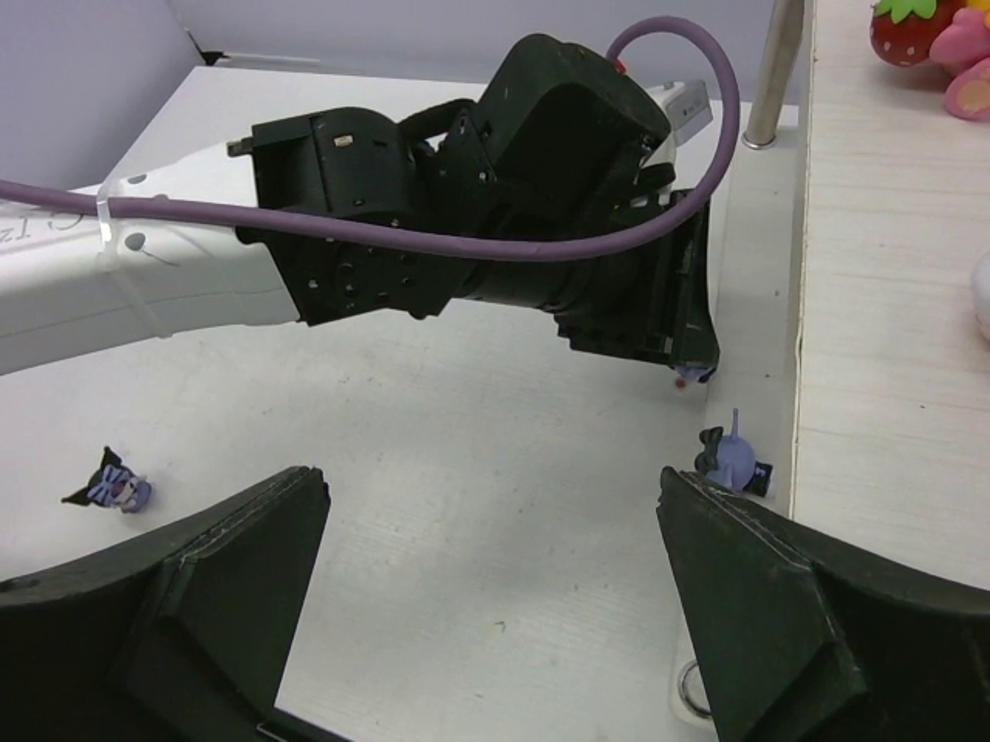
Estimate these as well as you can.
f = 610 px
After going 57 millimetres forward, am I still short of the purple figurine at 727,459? yes
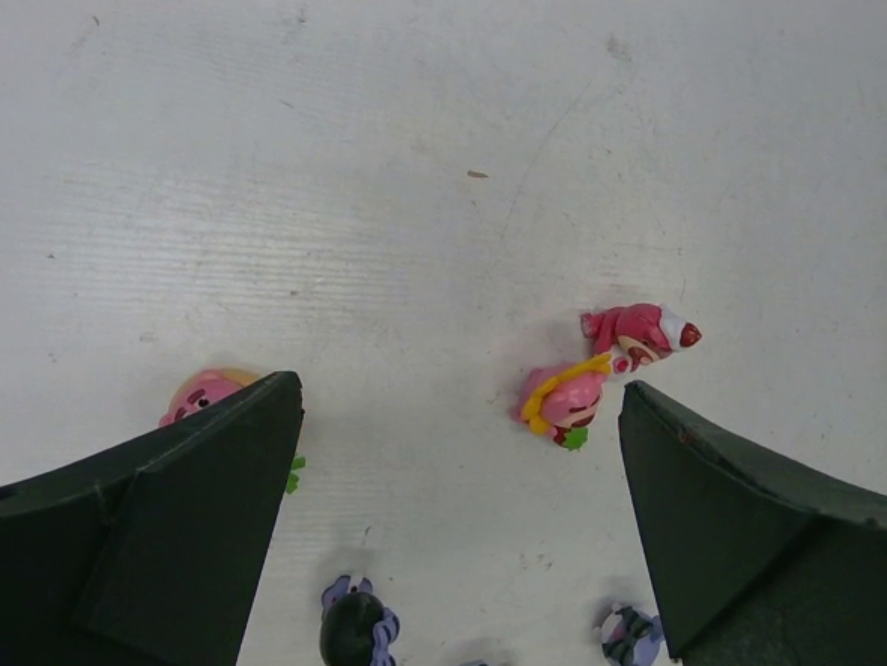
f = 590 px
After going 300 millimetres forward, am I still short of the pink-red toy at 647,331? no
